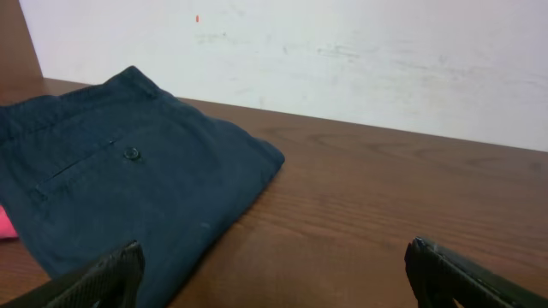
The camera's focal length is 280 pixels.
the navy cloth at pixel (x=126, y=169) approach depth from the fingertips:
15 centimetres
lateral gap from the gripper to the navy cloth:
Left 14 centimetres
